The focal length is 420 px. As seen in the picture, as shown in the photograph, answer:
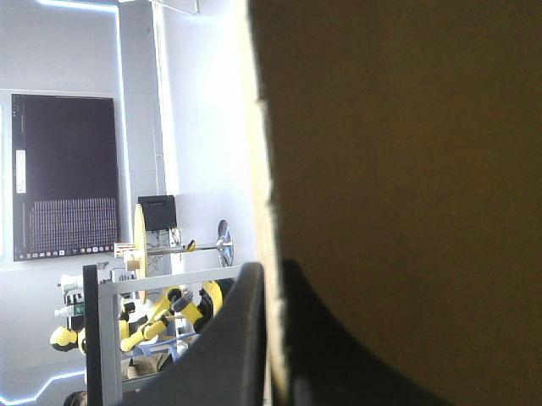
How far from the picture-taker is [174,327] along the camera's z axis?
4.466 metres

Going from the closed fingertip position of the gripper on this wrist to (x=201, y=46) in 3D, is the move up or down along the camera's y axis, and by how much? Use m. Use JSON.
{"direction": "up", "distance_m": 1.313}

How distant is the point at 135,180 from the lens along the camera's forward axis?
4629mm

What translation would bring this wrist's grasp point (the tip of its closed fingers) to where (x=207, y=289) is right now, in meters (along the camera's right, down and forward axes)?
(-0.590, 1.018, 3.964)

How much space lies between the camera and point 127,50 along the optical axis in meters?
4.646

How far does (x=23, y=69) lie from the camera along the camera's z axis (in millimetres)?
4223

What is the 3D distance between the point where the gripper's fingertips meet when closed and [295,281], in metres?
0.021

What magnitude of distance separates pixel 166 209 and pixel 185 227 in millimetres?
336

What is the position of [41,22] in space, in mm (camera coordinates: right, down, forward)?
(-2297, -1633, 4311)

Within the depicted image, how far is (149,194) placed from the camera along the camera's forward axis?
468.5cm

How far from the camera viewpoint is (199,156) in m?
4.137

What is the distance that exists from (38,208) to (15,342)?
1.316 m

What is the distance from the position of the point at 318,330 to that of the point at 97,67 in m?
4.948

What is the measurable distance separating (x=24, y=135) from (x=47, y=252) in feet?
3.880

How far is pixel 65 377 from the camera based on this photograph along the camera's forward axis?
424.8cm

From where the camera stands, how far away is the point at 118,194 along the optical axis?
14.927 ft

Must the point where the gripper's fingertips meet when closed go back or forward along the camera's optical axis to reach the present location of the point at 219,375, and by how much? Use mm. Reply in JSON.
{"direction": "back", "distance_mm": 55}

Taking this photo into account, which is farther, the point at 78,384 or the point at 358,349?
the point at 78,384

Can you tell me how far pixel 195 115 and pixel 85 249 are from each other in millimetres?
1798

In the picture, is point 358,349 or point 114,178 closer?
point 358,349

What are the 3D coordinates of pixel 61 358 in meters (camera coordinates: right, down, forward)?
(-2.076, 1.778, 4.264)

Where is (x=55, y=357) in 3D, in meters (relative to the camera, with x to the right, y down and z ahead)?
(-2.124, 1.761, 4.242)

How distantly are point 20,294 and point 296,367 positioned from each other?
4.836 meters

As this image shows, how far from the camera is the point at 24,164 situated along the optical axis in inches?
164.14
